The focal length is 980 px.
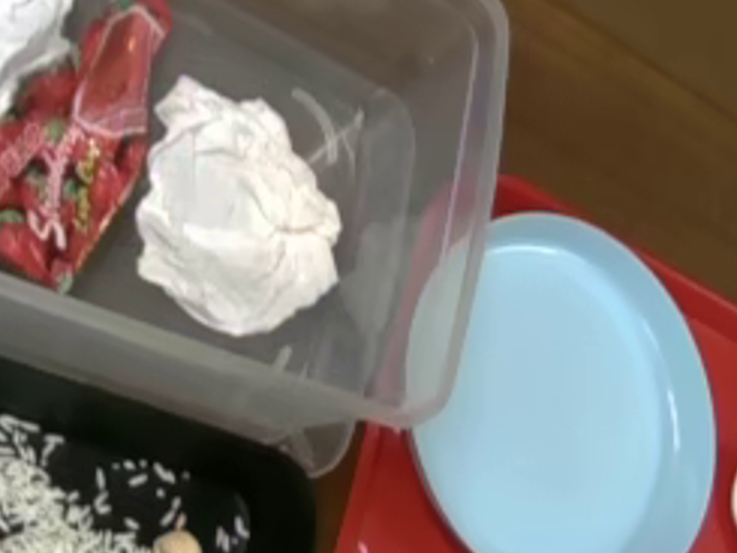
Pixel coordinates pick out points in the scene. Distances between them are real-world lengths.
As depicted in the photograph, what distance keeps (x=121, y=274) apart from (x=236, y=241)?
4.6 cm

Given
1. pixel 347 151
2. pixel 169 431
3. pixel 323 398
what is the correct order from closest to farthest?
pixel 323 398
pixel 169 431
pixel 347 151

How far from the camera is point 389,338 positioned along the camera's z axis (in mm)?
416

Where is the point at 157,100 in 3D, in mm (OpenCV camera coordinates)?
(-87, -74, 409)

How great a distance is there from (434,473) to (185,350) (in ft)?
0.55

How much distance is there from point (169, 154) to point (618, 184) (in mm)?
267

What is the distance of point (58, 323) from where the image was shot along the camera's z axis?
0.914ft

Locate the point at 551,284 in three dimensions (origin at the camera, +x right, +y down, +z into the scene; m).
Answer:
(0.093, 0.004, 0.489)

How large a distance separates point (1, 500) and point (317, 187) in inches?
7.18

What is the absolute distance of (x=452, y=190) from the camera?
1.188 ft

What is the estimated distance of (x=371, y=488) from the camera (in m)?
0.41

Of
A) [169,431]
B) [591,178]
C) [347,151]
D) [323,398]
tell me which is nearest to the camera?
[323,398]

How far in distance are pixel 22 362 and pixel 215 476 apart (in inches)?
3.42

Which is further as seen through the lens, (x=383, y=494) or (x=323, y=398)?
(x=383, y=494)

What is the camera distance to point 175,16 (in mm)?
424

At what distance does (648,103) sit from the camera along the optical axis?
22.72 inches

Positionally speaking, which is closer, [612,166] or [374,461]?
[374,461]

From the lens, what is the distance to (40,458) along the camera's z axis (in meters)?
0.35

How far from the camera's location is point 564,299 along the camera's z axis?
1.607 feet

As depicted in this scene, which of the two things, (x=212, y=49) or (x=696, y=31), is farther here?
(x=696, y=31)

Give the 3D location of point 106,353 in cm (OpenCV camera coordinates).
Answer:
(-8.0, 2.3, 30.6)

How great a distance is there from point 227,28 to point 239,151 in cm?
6.6

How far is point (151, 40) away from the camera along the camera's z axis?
0.40 m
